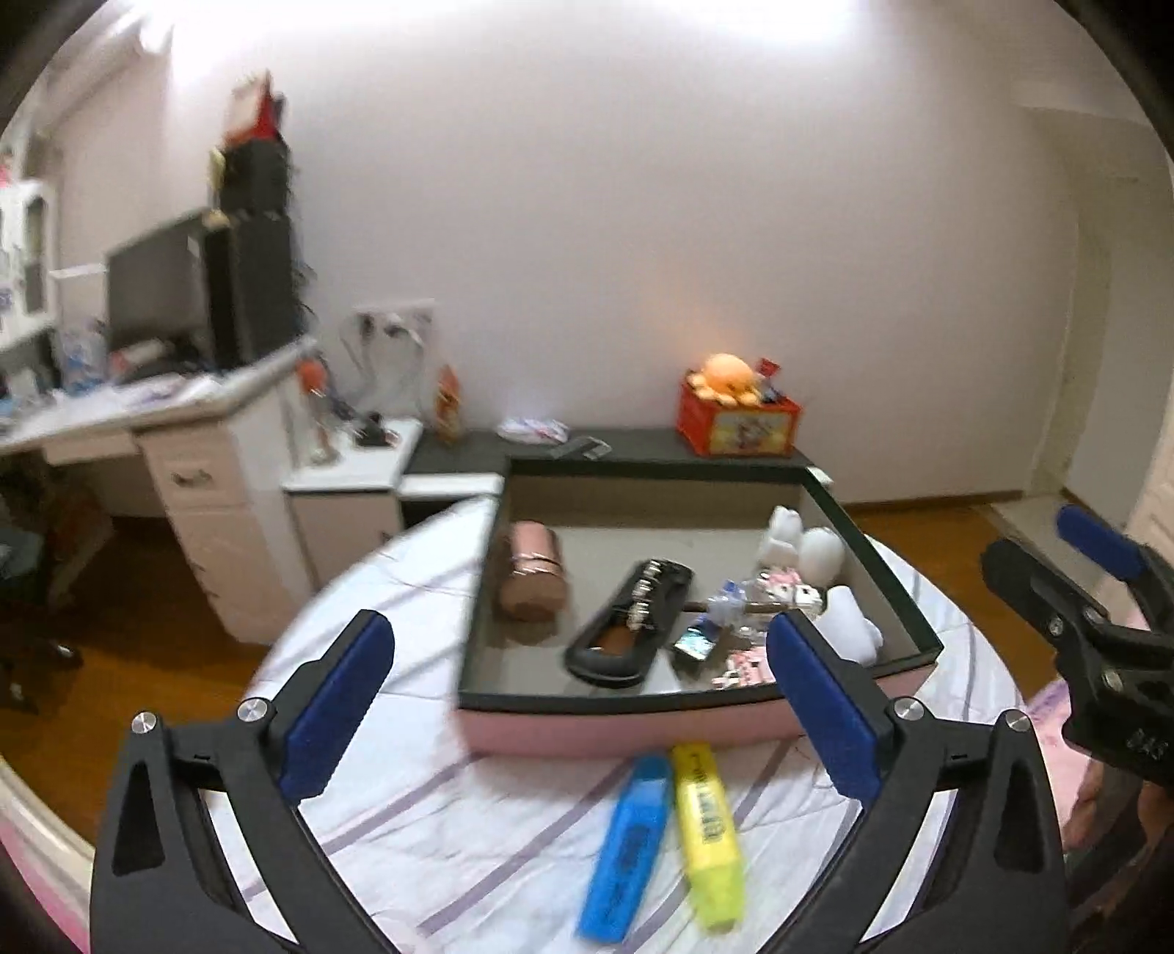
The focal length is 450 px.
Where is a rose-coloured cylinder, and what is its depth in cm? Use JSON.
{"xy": [533, 580], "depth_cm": 26.9}
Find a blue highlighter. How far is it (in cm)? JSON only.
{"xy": [632, 845], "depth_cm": 15.0}
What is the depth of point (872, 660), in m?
0.201
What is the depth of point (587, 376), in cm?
129.6
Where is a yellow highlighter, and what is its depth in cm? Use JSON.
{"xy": [709, 830], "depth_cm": 15.4}
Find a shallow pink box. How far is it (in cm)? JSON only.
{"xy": [624, 723], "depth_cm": 18.5}
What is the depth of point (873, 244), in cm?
115.2
